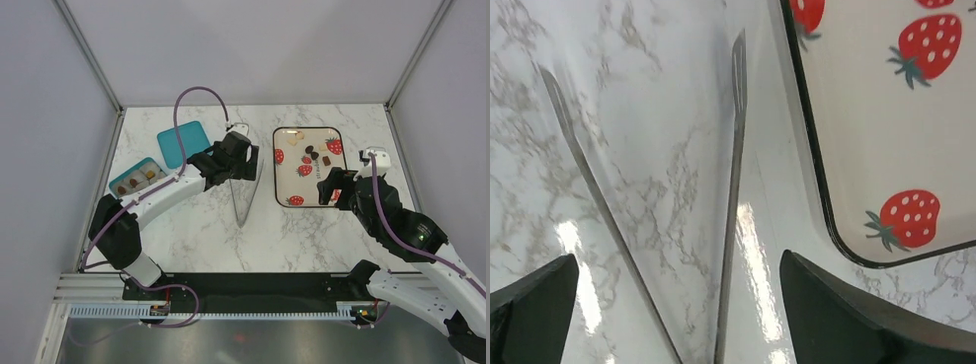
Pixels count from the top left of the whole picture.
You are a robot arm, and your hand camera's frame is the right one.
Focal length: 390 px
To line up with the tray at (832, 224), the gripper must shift right.
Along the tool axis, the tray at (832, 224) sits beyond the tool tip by 3.8 inches.
